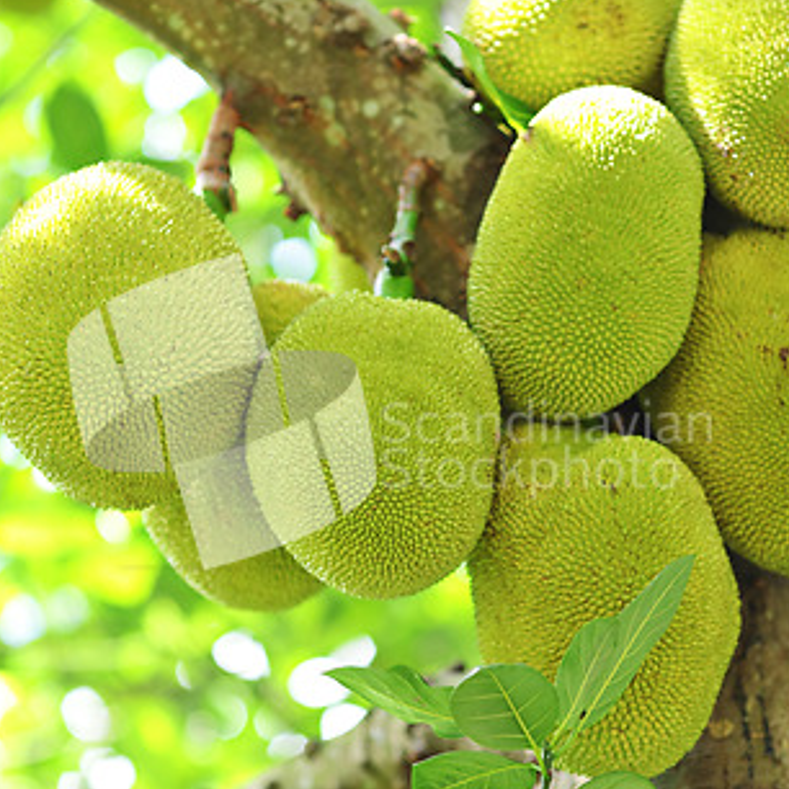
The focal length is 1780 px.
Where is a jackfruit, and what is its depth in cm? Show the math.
Position in the image: (596, 571)
Endpoints: (540, 424), (679, 759)
Apparent size = sqrt((679 - 540)**2 + (759 - 424)**2) = 363 px
True size ~ 28.2 cm
Depth = focal length * true size / apparent size = 1780 * 28.2 / 363 = 138.3 cm
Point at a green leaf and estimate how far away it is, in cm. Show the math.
Position in the image: (617, 651)
Endpoints: (560, 728), (689, 558)
Apparent size = sqrt((689 - 560)**2 + (728 - 558)**2) = 213 px
True size ~ 14.7 cm
Depth = focal length * true size / apparent size = 1780 * 14.7 / 213 = 122.8 cm
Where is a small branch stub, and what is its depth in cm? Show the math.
Position in the image: (403, 233)
Endpoints: (390, 295), (418, 161)
Apparent size = sqrt((418 - 390)**2 + (295 - 161)**2) = 137 px
True size ~ 11.6 cm
Depth = focal length * true size / apparent size = 1780 * 11.6 / 137 = 150.7 cm
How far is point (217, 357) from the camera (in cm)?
138.1
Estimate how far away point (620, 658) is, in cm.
121.9
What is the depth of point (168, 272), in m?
1.356
